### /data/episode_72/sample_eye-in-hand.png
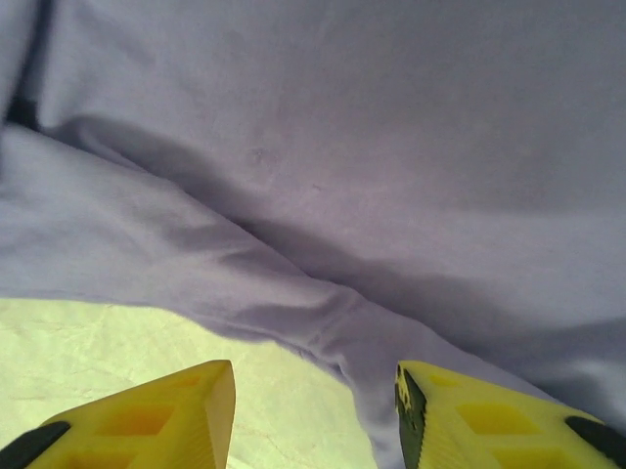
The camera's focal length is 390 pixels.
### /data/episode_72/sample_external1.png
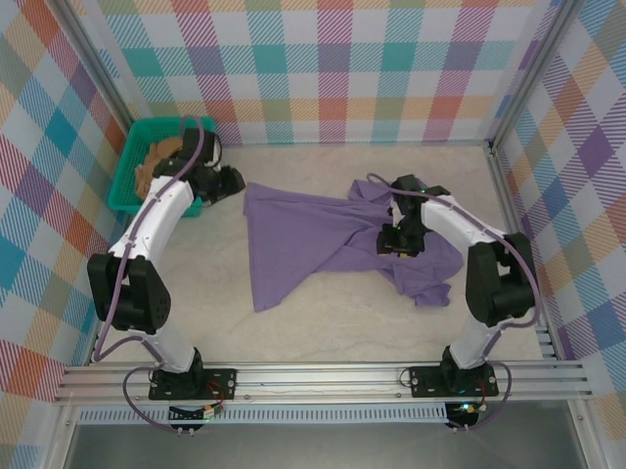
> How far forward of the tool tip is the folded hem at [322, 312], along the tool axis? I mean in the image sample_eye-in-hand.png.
2 in.
